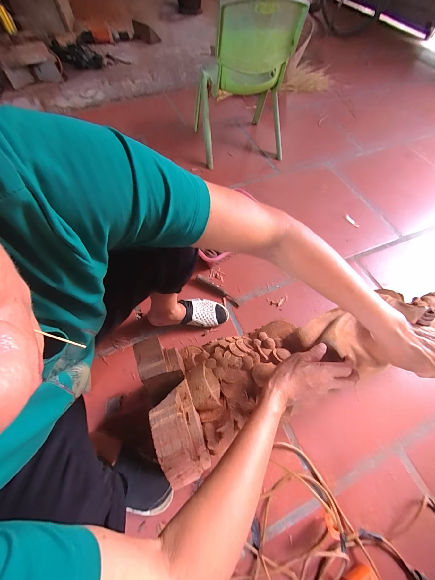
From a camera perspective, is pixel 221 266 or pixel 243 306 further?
pixel 221 266

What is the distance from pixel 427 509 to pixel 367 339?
1.490ft

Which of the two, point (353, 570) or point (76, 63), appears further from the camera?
point (76, 63)

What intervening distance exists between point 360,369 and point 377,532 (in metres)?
0.382

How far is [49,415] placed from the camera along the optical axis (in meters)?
0.216

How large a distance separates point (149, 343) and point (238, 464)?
8.49 inches

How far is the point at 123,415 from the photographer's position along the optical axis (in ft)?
1.881

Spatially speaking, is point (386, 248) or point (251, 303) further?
point (386, 248)

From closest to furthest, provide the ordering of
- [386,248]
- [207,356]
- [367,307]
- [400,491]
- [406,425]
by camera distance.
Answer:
[367,307]
[207,356]
[400,491]
[406,425]
[386,248]

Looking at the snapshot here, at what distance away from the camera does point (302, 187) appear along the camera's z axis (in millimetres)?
1068

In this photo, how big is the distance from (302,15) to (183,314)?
0.985m

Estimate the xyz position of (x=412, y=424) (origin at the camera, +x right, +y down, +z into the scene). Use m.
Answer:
(0.506, 0.349, 0.604)

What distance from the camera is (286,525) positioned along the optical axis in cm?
49.9

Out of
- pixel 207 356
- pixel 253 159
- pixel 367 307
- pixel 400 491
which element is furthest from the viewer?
pixel 253 159

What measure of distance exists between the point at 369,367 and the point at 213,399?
0.953 ft

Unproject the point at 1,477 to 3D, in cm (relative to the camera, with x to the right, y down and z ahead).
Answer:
(-15.1, 13.1, 16.2)

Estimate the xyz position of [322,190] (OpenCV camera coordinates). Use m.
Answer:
(0.472, -0.448, 1.041)

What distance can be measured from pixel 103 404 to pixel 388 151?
1685 mm

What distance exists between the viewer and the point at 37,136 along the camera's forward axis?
0.460 ft

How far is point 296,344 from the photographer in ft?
1.428

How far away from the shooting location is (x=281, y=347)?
1.457 feet

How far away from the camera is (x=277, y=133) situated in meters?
1.112

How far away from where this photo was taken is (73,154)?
5.93 inches
